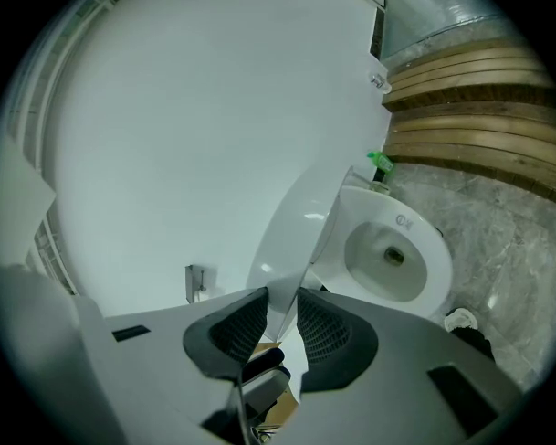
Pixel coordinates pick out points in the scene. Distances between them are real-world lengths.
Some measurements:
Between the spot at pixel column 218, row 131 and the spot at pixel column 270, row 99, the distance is 29cm.
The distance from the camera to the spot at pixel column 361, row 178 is 73cm.
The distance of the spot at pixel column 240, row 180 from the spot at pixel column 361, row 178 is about 69cm.
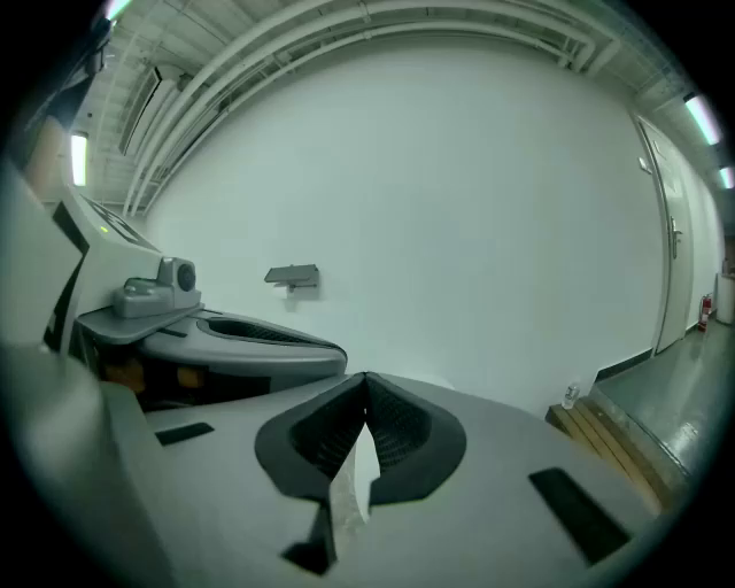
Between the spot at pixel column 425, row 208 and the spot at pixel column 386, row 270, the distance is 32cm.
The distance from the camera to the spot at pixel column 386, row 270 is 76cm.
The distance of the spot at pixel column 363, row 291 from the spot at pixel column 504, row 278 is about 63cm.
